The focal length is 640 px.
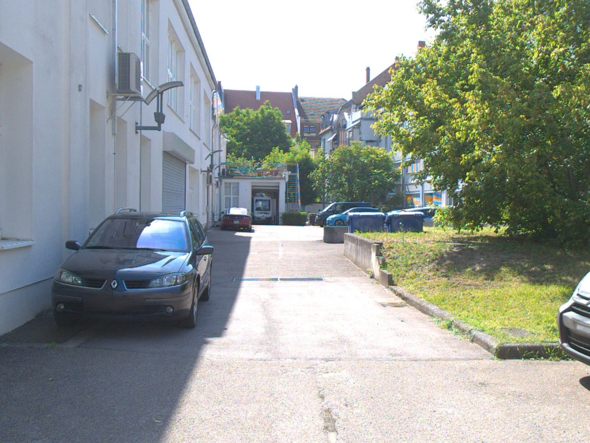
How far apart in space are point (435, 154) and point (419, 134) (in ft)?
2.20

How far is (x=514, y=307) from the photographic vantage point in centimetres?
934

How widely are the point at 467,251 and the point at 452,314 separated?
526 centimetres

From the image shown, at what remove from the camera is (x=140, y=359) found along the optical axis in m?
6.53

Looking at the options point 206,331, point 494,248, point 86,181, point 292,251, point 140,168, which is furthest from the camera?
point 292,251

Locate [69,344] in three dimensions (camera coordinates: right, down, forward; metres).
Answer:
(-2.54, 1.32, 7.41)

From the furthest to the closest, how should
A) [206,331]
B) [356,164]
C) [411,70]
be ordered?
[356,164]
[411,70]
[206,331]

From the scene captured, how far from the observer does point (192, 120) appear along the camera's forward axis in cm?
3108

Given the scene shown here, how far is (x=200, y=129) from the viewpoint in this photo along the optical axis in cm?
3283

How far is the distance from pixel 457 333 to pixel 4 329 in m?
5.55

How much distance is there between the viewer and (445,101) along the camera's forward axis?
14.8 meters

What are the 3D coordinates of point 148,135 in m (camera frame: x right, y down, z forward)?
(-4.07, -2.27, 18.03)

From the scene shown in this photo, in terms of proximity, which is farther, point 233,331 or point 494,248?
point 494,248

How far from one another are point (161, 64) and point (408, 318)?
44.2ft

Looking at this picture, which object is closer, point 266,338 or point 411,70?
point 266,338

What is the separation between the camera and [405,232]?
18.8 m

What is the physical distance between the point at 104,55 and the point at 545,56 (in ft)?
33.2

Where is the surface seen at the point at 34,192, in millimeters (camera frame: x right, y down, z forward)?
(-3441, -372, 8650)

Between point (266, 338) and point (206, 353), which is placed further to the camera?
point (266, 338)

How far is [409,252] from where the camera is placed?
14509mm

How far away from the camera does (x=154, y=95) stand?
1880cm

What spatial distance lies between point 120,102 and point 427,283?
7.36 meters

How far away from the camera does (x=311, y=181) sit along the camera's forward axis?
68.2 meters
